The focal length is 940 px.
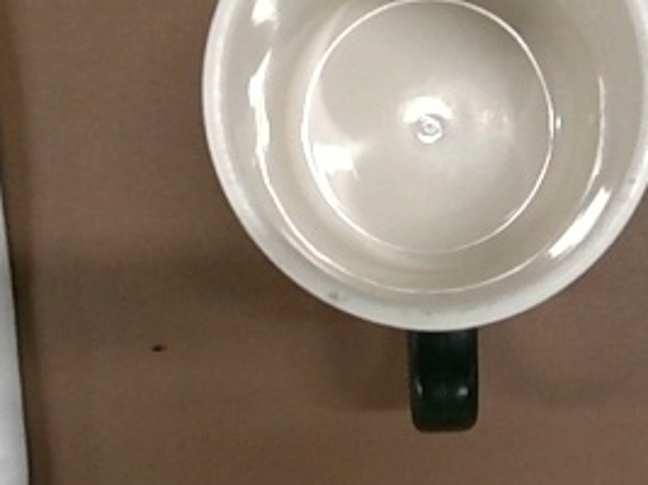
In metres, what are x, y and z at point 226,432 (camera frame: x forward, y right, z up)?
(0.290, -0.030, -0.059)

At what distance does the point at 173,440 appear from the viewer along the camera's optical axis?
29.2cm

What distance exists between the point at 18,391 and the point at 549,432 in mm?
165

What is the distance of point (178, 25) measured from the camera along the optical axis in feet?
0.946

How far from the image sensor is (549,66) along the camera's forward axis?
0.814 ft

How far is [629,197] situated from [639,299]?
0.095m

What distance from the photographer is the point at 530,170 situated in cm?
25.9

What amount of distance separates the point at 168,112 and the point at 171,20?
2.6cm

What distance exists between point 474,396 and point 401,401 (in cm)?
6.4

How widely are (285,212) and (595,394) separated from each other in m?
0.119

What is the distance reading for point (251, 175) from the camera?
211 mm

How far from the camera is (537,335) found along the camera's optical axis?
0.276 m

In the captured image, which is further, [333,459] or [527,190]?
[333,459]

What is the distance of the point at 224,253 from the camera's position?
0.947 feet

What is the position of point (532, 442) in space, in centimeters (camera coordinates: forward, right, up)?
(27.7, 6.3, -6.1)

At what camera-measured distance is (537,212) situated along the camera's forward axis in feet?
0.819

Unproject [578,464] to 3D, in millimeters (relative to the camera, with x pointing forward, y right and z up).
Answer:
(276, 78, -67)

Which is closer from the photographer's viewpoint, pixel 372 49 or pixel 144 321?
pixel 372 49

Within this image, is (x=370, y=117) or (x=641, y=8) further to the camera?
(x=370, y=117)

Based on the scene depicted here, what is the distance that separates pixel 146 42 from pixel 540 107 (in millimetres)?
117

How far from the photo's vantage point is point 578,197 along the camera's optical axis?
21.2 cm

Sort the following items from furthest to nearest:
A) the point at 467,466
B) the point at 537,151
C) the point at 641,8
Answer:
the point at 467,466
the point at 537,151
the point at 641,8

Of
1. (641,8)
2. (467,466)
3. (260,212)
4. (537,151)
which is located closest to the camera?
(641,8)
